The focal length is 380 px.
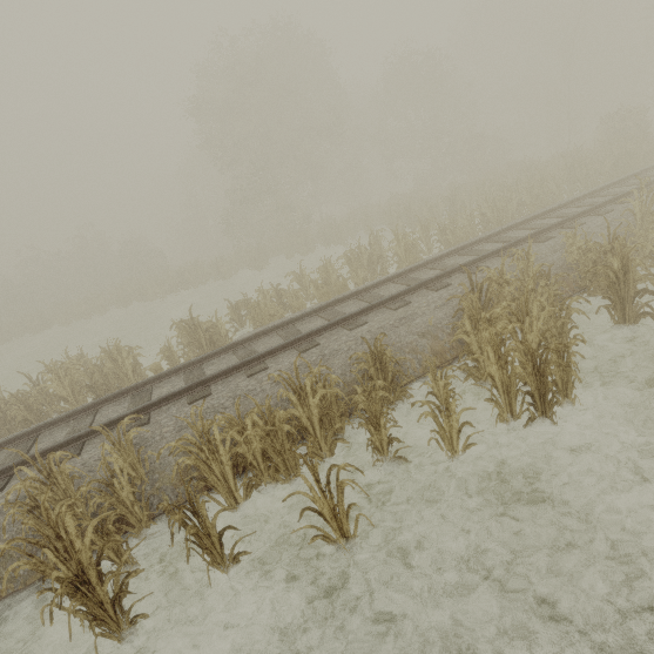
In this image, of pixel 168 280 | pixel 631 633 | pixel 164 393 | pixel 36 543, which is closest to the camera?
pixel 631 633

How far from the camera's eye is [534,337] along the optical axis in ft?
18.6

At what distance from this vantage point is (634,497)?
13.4 feet

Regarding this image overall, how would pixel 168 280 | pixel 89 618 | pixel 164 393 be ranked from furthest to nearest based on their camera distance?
pixel 168 280
pixel 164 393
pixel 89 618

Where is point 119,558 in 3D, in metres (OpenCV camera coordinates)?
(-2.74, 3.06, 5.00)

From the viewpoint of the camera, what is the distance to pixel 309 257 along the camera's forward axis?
25.8 meters

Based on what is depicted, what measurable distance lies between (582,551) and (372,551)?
7.35ft

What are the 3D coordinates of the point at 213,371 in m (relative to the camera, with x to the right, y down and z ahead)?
(-2.62, 1.03, 8.69)

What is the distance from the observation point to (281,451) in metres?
5.43

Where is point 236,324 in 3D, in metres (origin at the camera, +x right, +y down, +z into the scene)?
(-3.57, -0.09, 14.93)

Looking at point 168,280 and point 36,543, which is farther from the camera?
point 168,280

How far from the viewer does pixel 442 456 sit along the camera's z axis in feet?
18.4

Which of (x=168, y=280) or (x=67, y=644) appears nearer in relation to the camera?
(x=67, y=644)

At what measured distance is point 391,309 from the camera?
8878 millimetres

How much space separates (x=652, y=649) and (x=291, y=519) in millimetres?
3971

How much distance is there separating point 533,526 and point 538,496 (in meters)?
0.45

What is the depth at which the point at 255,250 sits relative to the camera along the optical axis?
25713 millimetres

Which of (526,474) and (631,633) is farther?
(526,474)

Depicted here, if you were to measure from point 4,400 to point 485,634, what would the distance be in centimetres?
1280

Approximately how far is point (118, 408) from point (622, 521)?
8992 mm
